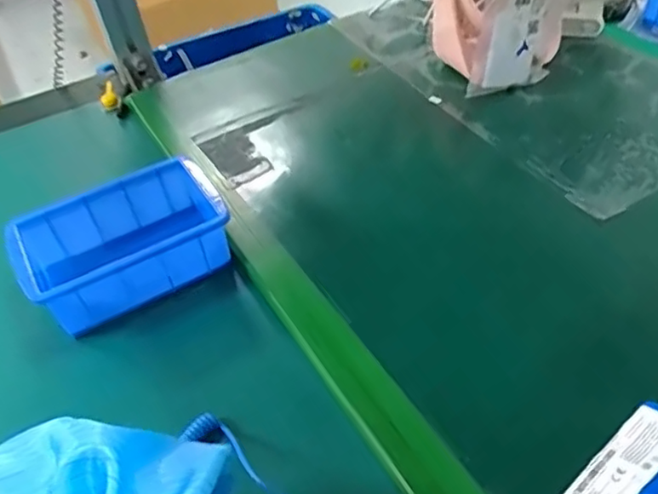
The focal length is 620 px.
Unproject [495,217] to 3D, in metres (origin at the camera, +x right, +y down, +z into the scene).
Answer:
(0.173, -0.030, 0.633)

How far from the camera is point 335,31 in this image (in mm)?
649

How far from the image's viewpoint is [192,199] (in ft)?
1.716

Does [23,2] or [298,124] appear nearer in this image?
[298,124]

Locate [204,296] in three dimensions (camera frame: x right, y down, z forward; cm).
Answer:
(-9.4, 3.8, 47.3)

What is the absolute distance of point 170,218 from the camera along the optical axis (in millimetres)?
523

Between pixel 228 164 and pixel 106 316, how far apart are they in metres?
0.171

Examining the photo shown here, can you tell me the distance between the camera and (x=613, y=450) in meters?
0.267

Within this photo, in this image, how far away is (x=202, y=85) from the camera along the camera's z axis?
2.114 feet

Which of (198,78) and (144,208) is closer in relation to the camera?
(144,208)

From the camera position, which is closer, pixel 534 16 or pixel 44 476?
pixel 44 476

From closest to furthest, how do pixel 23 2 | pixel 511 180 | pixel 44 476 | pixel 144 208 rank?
pixel 44 476 → pixel 144 208 → pixel 511 180 → pixel 23 2

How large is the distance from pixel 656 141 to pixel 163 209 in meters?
0.423

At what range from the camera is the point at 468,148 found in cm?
61.6

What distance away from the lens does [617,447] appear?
10.53 inches

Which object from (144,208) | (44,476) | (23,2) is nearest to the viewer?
(44,476)

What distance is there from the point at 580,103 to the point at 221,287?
381 mm

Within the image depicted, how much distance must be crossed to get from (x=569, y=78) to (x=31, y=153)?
55.0 cm

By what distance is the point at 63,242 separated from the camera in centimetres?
48.7

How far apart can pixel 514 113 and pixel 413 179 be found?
119mm

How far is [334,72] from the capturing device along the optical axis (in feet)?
2.071

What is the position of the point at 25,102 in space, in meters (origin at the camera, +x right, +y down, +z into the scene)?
(-0.308, -0.147, 0.645)

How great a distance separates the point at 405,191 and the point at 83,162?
34.3 cm
